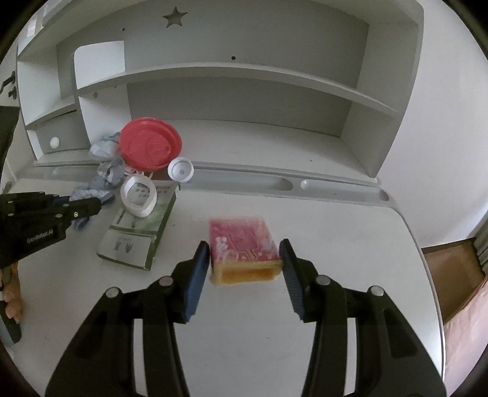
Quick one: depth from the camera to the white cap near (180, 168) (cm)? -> 22.8 cm
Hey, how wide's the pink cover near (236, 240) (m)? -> 0.041 m
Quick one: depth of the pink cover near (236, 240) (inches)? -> 4.9 in
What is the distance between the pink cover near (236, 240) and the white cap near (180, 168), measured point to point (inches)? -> 5.7 in
